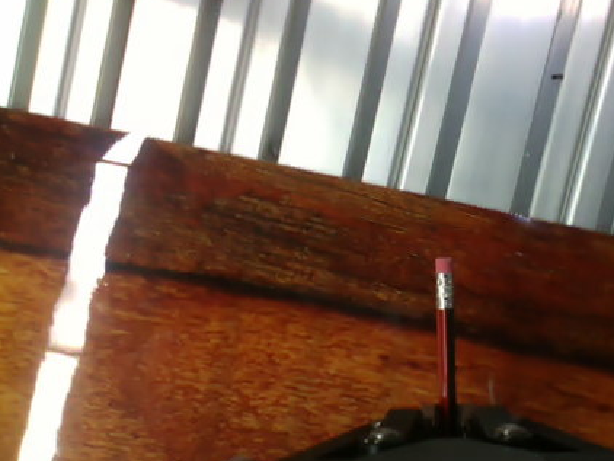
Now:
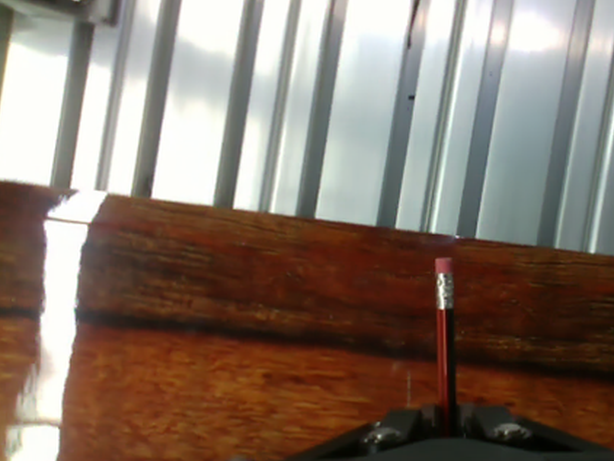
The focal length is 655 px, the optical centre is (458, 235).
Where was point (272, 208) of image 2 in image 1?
[402, 185]
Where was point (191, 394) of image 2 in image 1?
[304, 369]
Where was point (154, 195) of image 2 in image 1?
[282, 160]
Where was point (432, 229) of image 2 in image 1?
[569, 220]
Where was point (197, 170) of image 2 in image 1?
[326, 138]
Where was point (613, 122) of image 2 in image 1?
out of view
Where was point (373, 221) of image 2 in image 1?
[507, 207]
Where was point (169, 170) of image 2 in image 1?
[297, 136]
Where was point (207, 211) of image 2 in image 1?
[336, 182]
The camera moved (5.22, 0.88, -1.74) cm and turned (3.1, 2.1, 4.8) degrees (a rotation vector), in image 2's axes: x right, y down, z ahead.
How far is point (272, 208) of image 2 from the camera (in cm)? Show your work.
Same point in image 1: (402, 185)
Lens distortion: small
Corrected for the turn = (402, 185) rotated by (-3.1, -2.1, -4.8) degrees = (375, 226)
Parallax in x = 375 - 272 = 103 px
Pixels from centre = 375 - 458 = -83 px
Depth = (focal length × move right - pixels from centre × move ahead) / parallax = (655 × 5.22 - (-83) × (-1.74)) / 103 = (3419.1 - 144.42) / 103 = 3274.68 / 103 = 31.8 cm
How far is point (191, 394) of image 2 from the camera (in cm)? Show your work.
Same point in image 1: (304, 369)
Lens distortion: small
Corrected for the turn = (304, 369) rotated by (-3.1, -2.1, -4.8) degrees = (290, 422)
Parallax in x = 290 - 191 = 99 px
Pixels from centre = 290 - 458 = -168 px
Depth = (focal length × move right - pixels from centre × move ahead) / parallax = (655 × 5.22 - (-168) × (-1.74)) / 99 = (3419.1 - 292.32) / 99 = 3126.78 / 99 = 31.6 cm
